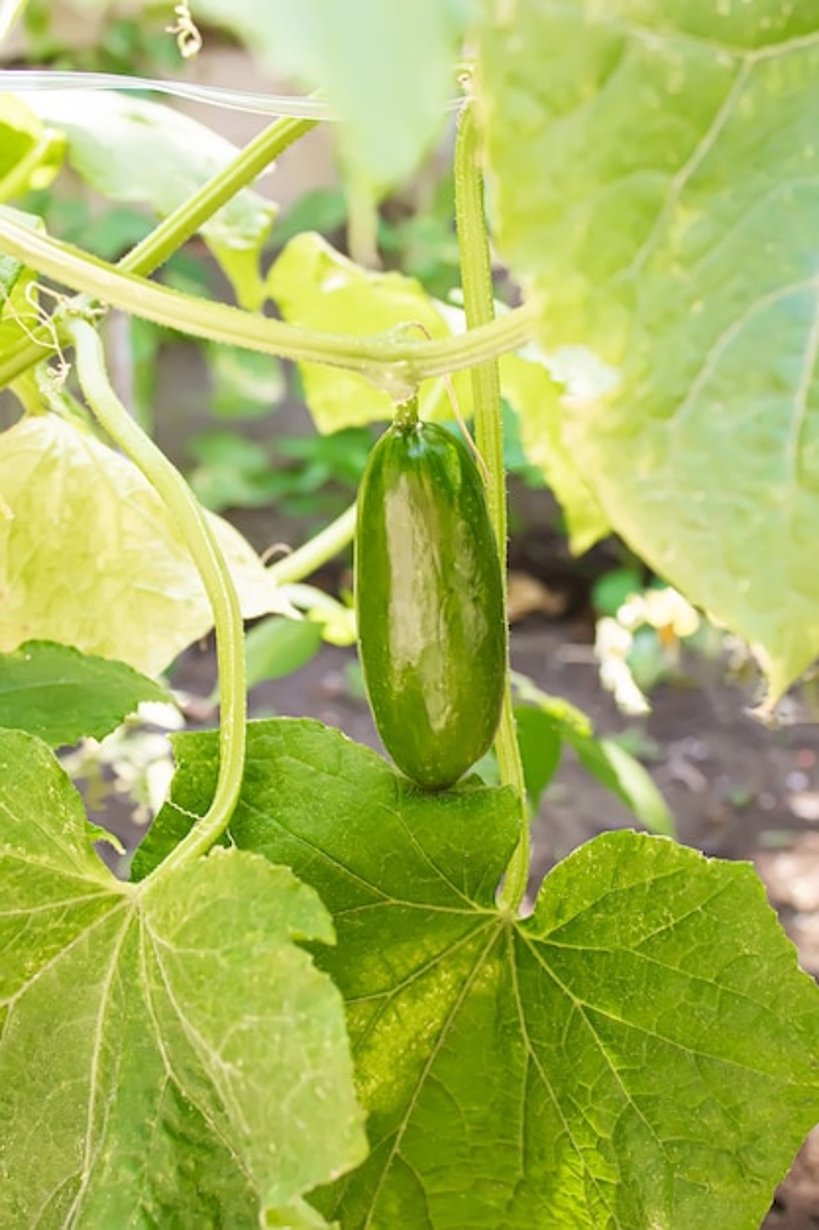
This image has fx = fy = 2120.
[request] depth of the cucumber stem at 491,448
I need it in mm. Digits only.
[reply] 538
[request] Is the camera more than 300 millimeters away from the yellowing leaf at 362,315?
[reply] Yes
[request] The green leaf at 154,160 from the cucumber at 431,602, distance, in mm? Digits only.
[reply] 277
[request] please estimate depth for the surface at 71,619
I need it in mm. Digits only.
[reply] 646
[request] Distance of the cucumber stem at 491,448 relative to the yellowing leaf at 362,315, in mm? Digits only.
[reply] 244
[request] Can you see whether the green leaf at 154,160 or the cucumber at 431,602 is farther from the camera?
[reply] green leaf
